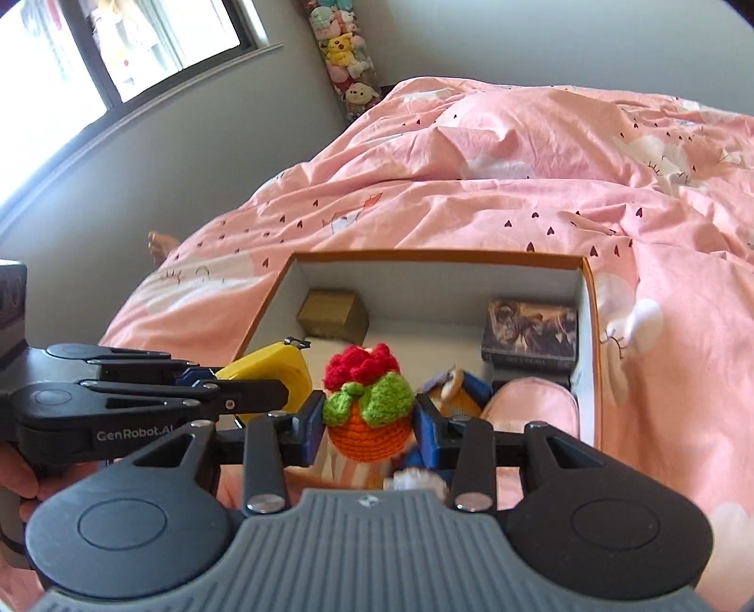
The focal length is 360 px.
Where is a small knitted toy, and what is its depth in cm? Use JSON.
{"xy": [367, 408], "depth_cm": 12.3}
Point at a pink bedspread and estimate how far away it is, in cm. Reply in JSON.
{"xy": [438, 194], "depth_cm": 53.0}
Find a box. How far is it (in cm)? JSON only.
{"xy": [425, 300], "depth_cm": 37.1}
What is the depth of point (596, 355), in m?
0.21
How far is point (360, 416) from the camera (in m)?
0.13
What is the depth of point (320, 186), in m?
0.62
